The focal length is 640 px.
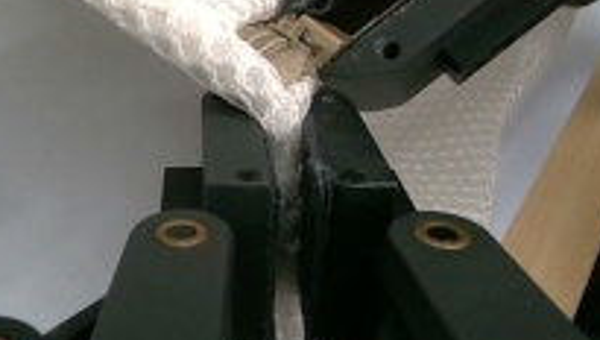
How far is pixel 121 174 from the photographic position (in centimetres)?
15.3

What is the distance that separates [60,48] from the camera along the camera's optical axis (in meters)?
0.152

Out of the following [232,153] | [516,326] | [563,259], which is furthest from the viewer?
[563,259]

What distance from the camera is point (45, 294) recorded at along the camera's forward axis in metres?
0.135

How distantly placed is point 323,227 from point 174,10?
40 mm

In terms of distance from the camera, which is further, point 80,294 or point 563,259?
point 563,259

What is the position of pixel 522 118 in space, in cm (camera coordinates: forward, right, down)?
(26.2, 8.6, -2.1)

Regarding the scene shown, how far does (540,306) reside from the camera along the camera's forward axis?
6.3cm

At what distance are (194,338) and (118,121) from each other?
0.110 metres

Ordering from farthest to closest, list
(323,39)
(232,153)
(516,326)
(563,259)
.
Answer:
1. (563,259)
2. (323,39)
3. (232,153)
4. (516,326)

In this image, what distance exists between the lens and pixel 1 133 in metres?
0.138

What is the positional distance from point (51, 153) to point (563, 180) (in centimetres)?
23.2

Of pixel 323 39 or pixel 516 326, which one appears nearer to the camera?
pixel 516 326

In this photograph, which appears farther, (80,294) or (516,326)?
(80,294)

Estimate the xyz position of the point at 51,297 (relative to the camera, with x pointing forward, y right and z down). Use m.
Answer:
(0.136, -0.055, 0.028)

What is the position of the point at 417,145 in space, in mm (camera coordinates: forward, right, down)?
(175, 30, -7)

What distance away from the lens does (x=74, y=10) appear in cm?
15.7

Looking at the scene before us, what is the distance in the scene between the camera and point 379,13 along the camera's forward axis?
0.130m

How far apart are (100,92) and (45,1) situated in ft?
0.090

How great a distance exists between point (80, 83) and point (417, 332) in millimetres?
116

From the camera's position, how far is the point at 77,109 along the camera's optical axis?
15.1 cm

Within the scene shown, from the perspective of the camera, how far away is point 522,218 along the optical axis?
0.893ft

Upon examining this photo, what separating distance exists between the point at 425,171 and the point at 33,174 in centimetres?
10.1
